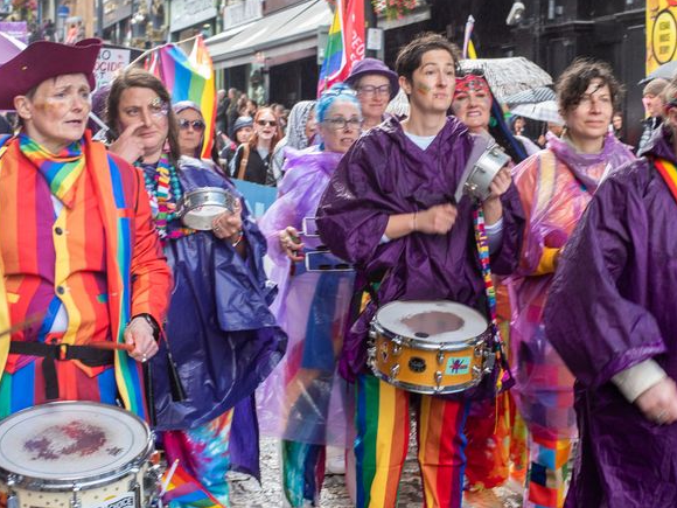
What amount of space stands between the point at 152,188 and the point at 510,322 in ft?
5.67

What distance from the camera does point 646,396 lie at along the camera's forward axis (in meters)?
3.30

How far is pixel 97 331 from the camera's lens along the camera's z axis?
382 cm

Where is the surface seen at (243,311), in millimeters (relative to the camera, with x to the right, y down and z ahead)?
(-356, 214, 4880)

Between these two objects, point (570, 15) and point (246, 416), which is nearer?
point (246, 416)

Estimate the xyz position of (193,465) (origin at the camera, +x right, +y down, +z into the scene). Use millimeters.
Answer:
(-541, 788, 4871)

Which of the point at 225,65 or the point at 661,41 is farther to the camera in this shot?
the point at 225,65

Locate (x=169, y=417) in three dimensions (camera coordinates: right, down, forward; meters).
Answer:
(-0.62, 0.60, 4.78)

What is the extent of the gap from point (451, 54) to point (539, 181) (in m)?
0.71

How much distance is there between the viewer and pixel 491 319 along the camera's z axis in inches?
195

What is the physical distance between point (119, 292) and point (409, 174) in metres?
1.48

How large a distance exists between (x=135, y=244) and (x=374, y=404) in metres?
1.41

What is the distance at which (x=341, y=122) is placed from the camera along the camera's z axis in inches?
242

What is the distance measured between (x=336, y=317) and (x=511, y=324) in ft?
2.77

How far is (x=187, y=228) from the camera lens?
4.90 metres

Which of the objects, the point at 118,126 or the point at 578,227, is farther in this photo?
the point at 118,126

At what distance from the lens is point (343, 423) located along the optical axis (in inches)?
228

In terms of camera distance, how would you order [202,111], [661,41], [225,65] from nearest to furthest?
[202,111] < [661,41] < [225,65]

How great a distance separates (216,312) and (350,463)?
4.64 feet

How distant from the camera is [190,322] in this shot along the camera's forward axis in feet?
16.2

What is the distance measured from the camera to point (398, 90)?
7278 millimetres

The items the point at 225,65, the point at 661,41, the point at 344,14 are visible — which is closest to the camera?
the point at 344,14

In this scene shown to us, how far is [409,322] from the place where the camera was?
4.62m
